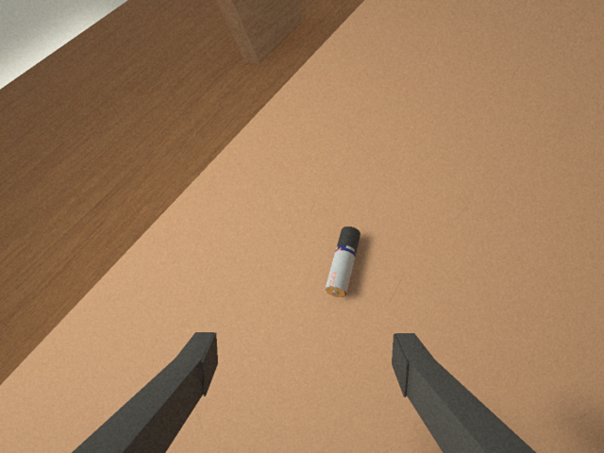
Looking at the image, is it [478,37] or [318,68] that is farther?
[318,68]

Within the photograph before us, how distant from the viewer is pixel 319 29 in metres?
2.074

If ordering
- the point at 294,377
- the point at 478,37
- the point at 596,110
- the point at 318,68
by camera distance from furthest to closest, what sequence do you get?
the point at 318,68, the point at 478,37, the point at 596,110, the point at 294,377

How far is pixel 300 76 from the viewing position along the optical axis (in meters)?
0.472

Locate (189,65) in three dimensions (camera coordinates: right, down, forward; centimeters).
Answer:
(-69.7, -99.5, 237.9)

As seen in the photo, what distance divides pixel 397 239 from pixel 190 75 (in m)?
2.317

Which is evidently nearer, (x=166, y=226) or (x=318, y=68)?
(x=166, y=226)

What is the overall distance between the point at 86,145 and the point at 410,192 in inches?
89.12

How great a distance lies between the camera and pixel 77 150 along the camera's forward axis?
6.948 ft

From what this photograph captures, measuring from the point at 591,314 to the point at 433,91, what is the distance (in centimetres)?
24.2

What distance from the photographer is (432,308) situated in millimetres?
231

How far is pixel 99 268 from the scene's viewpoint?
138.6cm

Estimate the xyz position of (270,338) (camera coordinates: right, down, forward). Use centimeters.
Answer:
(-2.1, 7.4, 25.4)

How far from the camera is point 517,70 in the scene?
0.344 metres

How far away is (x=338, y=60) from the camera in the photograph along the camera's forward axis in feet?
1.528

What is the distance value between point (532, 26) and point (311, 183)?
272mm

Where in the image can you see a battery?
(343,262)

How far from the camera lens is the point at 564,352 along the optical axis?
19.3 centimetres
